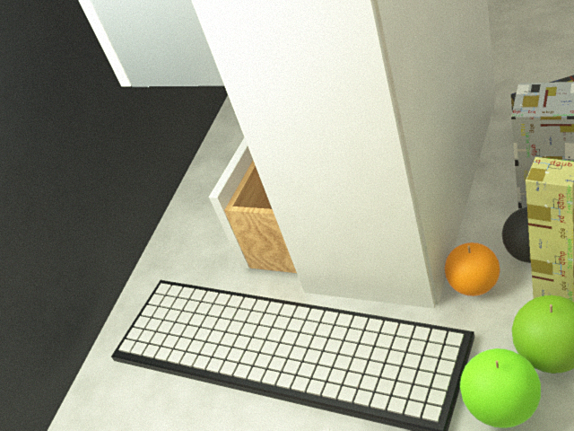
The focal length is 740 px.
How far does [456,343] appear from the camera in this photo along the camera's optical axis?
81.3cm

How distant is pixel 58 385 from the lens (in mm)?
918

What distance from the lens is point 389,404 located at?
781 millimetres

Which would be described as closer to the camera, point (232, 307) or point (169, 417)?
point (169, 417)

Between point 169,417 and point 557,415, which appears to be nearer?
point 557,415

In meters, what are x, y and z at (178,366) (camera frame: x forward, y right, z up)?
(0.899, -0.133, -0.184)

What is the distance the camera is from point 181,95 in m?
1.189

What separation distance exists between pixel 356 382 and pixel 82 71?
52.3cm

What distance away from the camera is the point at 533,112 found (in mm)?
827

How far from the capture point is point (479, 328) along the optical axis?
84.0 centimetres

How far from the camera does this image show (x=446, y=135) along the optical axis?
85.8 cm

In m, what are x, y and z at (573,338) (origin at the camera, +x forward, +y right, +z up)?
(0.727, 0.283, -0.122)

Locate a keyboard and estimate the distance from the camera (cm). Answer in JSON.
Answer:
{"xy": [302, 354], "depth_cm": 85.8}

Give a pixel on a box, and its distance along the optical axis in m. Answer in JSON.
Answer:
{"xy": [555, 227], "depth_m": 0.744}

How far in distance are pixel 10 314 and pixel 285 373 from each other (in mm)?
320

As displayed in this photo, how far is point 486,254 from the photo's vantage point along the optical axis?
844 mm

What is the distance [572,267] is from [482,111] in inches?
13.13

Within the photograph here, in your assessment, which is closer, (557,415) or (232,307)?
(557,415)

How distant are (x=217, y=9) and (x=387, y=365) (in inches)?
16.52
